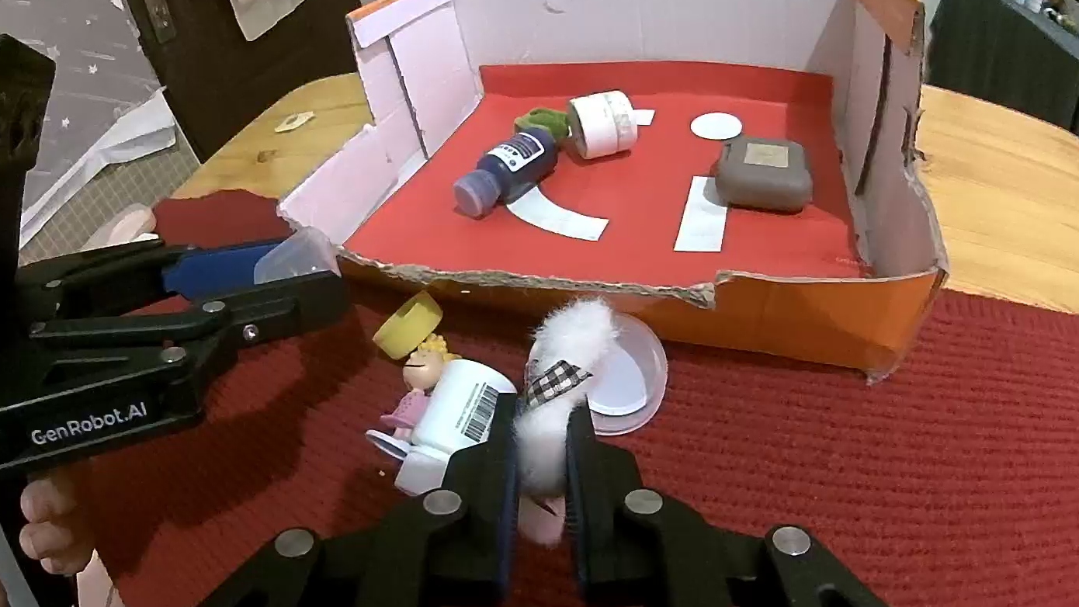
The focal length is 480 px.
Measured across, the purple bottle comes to 0.027 m.
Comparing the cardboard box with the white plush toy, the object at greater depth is the cardboard box.
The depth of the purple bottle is 0.237 m.
